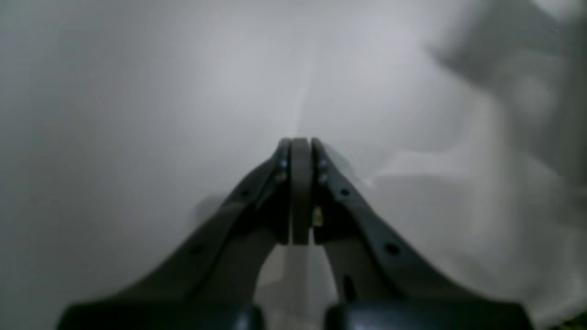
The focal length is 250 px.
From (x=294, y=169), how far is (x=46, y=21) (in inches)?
5.69

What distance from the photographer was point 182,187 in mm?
127

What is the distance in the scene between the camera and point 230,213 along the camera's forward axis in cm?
7.5

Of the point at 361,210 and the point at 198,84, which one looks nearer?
the point at 361,210

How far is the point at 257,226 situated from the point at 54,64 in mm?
135

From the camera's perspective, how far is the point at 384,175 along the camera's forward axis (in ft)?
0.390

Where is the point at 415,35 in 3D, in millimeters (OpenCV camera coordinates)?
(51, -58, 108)

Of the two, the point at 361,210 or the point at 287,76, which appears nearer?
the point at 361,210

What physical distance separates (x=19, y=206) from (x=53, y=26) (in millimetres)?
100

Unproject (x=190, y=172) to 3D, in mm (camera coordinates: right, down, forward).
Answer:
(-55, 2, 125)

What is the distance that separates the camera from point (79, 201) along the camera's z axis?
132 mm

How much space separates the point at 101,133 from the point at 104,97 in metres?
0.018

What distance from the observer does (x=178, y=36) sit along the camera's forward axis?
11.4 cm

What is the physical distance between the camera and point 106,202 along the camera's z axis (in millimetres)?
131

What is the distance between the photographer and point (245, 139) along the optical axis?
12.0 centimetres

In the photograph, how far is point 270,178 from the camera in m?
0.091
